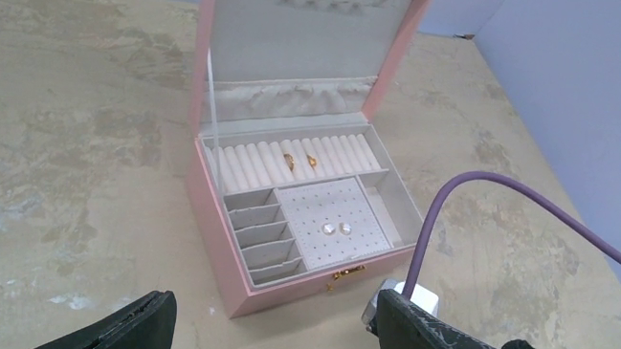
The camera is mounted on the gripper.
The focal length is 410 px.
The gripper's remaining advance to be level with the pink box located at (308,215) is nine inches.
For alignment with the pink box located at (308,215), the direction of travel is right.
